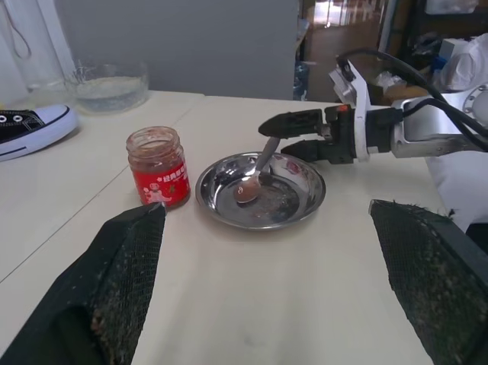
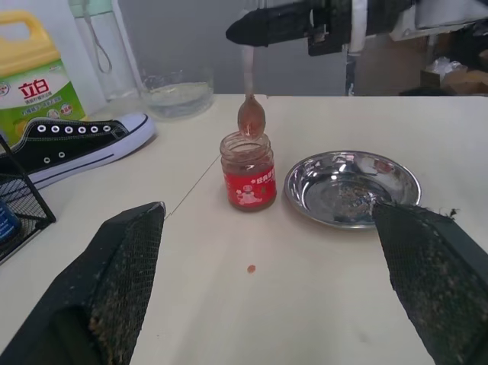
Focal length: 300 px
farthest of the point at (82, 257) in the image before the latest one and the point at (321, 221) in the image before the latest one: point at (321, 221) in the image before the latest one
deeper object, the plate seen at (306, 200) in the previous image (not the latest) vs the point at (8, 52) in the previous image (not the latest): point at (8, 52) in the previous image (not the latest)
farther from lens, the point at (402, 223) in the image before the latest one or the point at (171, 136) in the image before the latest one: point at (171, 136) in the image before the latest one
